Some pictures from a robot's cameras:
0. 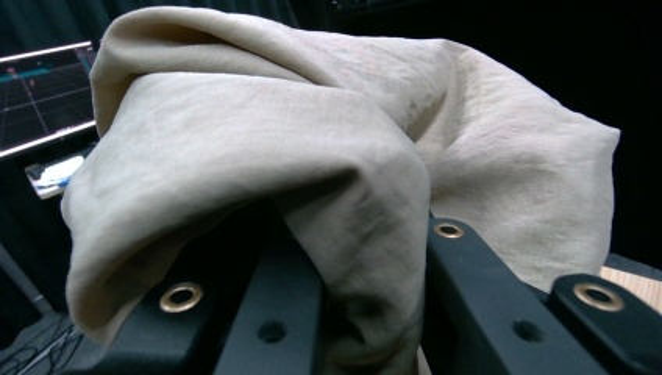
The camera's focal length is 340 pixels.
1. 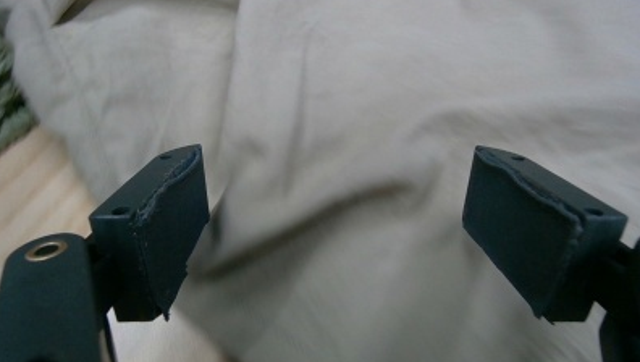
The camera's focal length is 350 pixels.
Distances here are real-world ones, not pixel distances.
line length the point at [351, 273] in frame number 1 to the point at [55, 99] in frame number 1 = 0.1 metres
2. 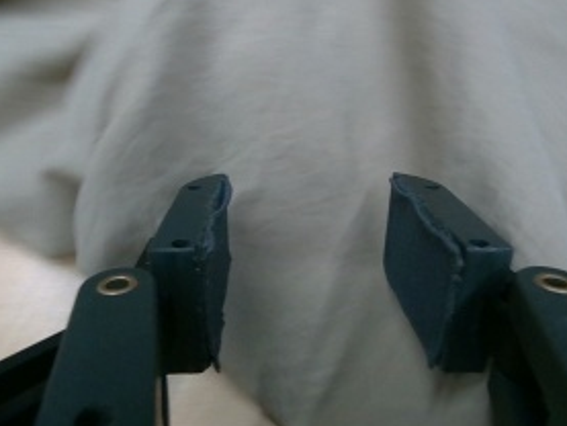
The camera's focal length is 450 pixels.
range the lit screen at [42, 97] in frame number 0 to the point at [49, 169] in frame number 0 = 0.4 metres
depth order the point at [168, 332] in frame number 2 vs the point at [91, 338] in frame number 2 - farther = the point at [168, 332] in frame number 2
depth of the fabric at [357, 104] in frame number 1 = 0.1 metres
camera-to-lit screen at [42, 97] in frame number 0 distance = 1.6 metres
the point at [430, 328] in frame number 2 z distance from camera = 0.1 metres
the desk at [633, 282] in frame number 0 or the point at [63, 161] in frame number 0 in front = the desk at [633, 282] in frame number 0
